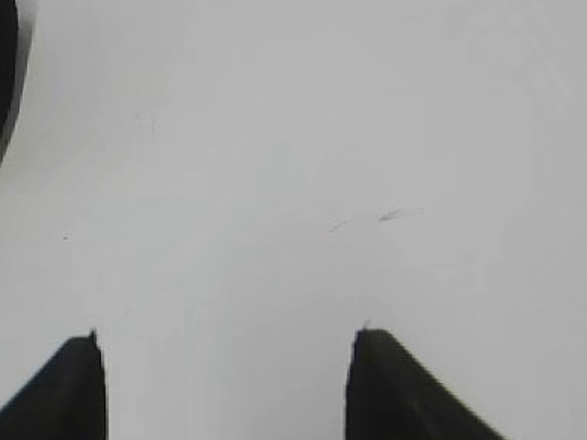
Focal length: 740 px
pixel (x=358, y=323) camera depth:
35.0 centimetres
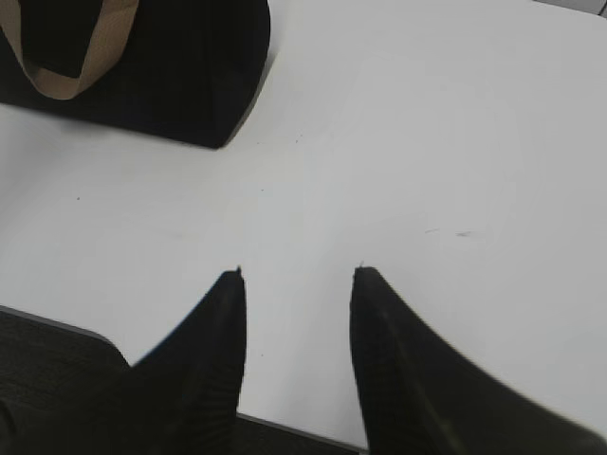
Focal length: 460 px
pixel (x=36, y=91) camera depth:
41.1 centimetres
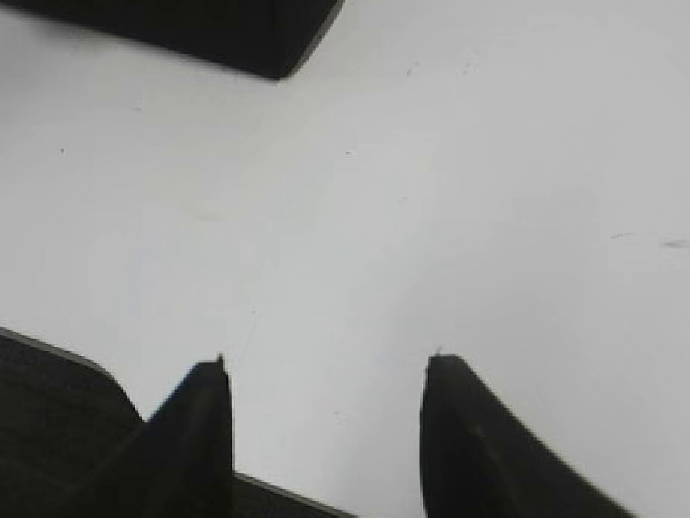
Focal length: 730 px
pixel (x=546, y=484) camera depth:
8.2 centimetres
